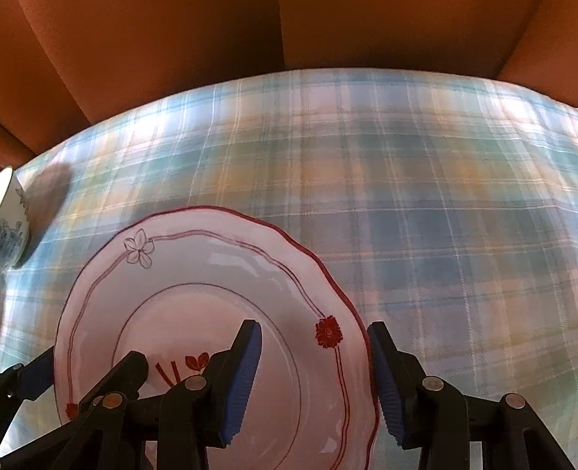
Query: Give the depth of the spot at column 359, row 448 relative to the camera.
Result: About 8cm from the camera.
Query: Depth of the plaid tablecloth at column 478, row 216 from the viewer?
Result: It's about 16cm away.
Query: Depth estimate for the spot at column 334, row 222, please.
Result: Roughly 17cm from the viewpoint.
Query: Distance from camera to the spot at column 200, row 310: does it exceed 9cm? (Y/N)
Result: Y
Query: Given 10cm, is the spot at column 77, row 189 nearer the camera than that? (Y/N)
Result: N
